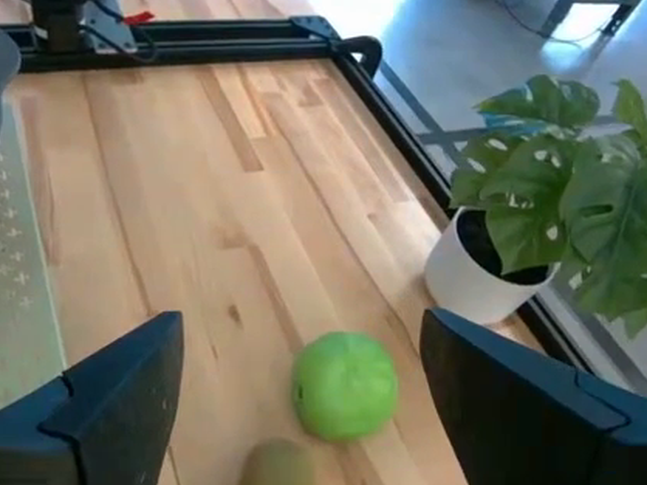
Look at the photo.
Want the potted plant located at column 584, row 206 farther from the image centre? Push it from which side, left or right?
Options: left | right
left
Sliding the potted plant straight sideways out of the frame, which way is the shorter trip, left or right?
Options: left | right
right
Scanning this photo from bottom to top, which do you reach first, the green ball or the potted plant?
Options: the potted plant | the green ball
the green ball
